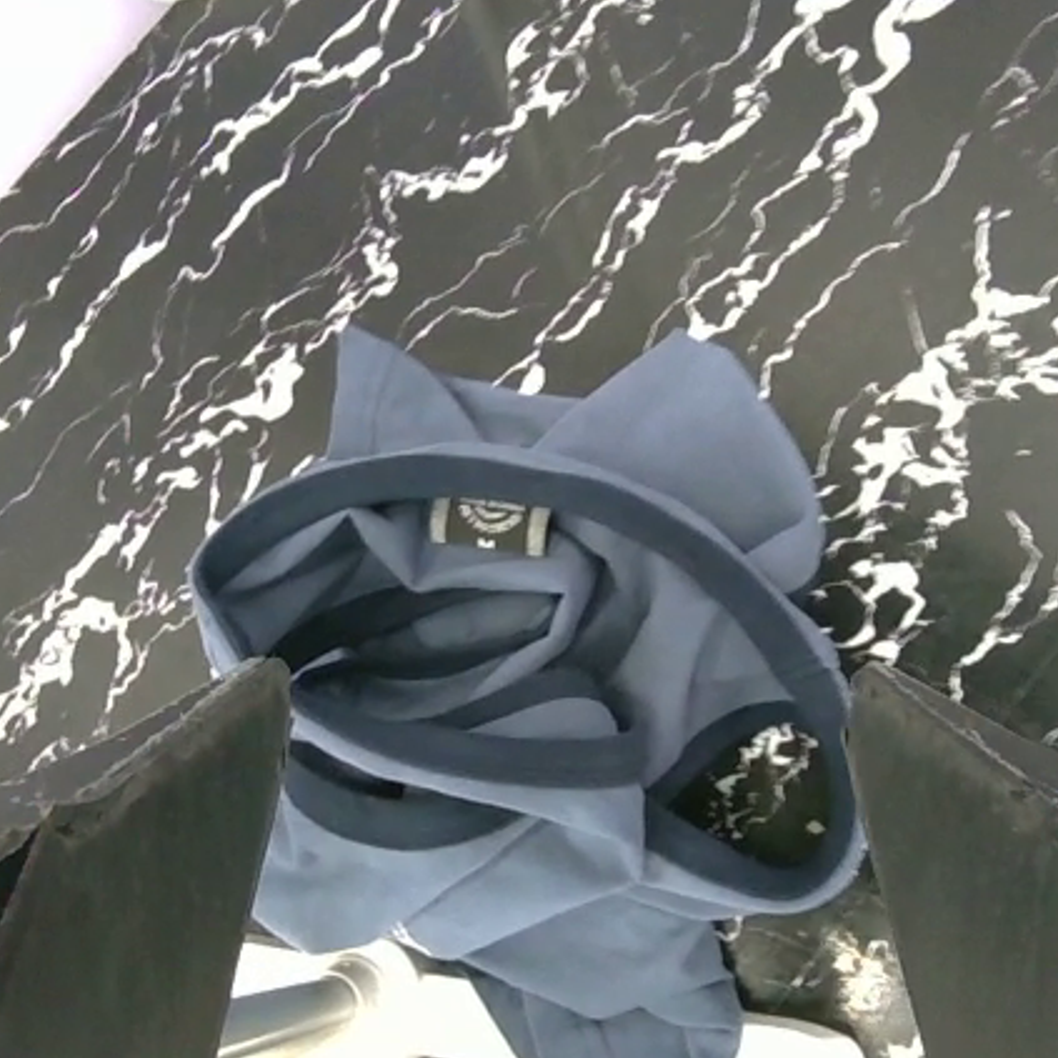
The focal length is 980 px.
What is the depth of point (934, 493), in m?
0.40
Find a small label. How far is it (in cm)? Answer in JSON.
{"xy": [463, 521], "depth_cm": 33.6}
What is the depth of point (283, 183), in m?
0.52
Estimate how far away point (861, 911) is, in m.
0.36
